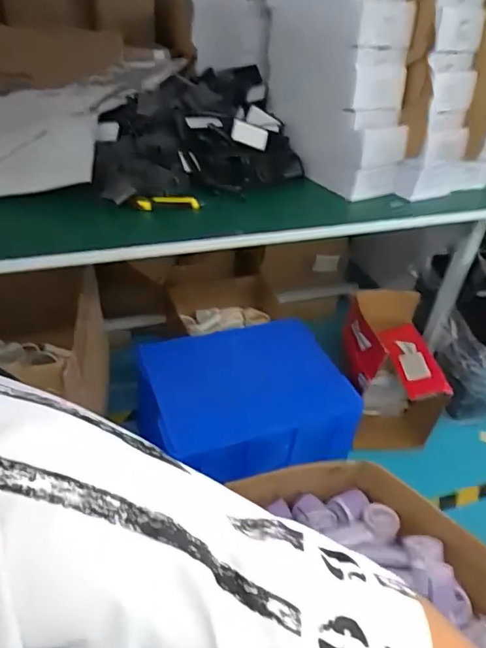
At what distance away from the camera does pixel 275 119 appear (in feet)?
3.992

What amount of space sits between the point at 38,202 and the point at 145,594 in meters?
0.935

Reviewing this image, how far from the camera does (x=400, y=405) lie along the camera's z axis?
153.9 cm

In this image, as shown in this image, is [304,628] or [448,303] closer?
[304,628]

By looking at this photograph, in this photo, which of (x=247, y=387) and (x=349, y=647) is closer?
(x=349, y=647)

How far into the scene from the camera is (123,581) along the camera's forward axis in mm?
181

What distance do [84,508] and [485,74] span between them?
1183 mm

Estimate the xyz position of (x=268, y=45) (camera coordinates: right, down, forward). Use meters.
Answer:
(0.069, -0.743, 1.304)

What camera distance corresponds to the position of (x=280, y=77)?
50.81 inches

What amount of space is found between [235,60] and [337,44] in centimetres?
59.0

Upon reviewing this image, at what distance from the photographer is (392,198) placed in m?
1.157

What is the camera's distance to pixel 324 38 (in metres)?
1.072

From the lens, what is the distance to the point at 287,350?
1.330 m

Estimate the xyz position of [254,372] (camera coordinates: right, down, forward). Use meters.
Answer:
(0.030, 0.127, 1.297)

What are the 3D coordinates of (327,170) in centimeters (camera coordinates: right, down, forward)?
(20.6, -37.4, 119.0)

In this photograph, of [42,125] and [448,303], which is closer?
[42,125]

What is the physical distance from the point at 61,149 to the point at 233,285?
0.713 m

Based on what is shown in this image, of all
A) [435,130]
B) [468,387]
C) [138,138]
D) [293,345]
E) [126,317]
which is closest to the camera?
[435,130]

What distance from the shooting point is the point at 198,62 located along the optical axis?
1649mm

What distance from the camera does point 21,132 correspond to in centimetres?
120.1

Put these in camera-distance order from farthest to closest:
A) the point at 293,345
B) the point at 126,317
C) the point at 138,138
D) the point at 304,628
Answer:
the point at 126,317, the point at 293,345, the point at 138,138, the point at 304,628

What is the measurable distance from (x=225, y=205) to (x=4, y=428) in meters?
0.953

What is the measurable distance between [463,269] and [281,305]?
650 millimetres
